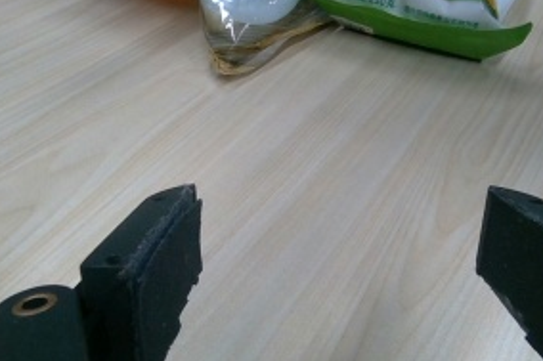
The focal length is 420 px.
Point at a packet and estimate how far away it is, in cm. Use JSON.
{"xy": [427, 0], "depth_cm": 25.0}
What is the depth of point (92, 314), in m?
0.067
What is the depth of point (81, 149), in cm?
22.1
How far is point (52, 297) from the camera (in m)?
0.067
